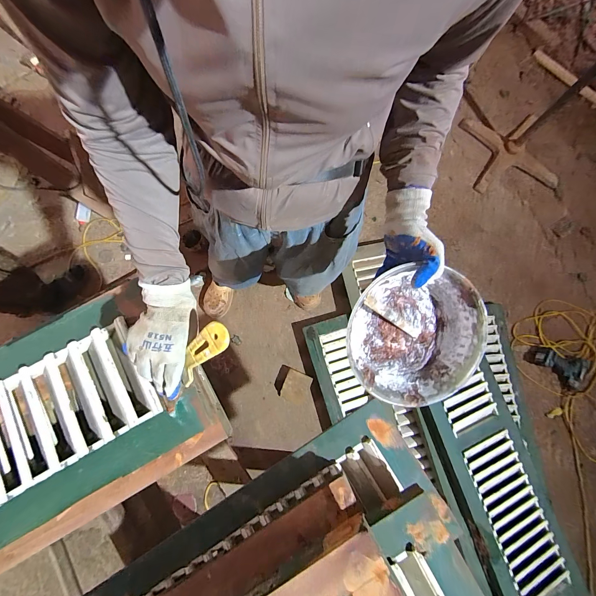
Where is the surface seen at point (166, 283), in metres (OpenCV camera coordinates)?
(-0.176, -0.020, 0.378)

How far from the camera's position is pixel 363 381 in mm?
410

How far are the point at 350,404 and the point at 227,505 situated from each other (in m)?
0.706

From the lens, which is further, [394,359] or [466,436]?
[466,436]

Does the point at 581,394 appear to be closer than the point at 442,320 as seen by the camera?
No

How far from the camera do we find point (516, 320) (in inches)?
49.74

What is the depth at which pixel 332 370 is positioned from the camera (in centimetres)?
117.7

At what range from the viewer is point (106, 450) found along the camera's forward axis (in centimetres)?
43.6

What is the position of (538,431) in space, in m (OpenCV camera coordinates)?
(1.027, 0.566, 1.192)

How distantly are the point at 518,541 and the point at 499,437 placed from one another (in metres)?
0.373

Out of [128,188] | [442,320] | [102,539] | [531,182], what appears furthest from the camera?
[531,182]

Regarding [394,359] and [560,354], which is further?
[560,354]

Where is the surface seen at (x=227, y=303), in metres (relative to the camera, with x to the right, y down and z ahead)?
(-0.319, 0.022, 1.280)

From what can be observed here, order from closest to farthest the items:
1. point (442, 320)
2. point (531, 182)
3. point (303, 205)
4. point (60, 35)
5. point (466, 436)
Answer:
point (60, 35), point (303, 205), point (442, 320), point (466, 436), point (531, 182)

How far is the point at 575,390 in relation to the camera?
119.3 cm

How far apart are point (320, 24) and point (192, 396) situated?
471 mm

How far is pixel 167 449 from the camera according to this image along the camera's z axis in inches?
17.33

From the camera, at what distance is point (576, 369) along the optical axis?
1.177 metres

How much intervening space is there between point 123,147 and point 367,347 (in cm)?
42.3

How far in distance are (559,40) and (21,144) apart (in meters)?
2.695

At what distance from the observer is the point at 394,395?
1.407 feet

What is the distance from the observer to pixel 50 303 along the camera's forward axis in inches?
46.98

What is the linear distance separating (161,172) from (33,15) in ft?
0.525
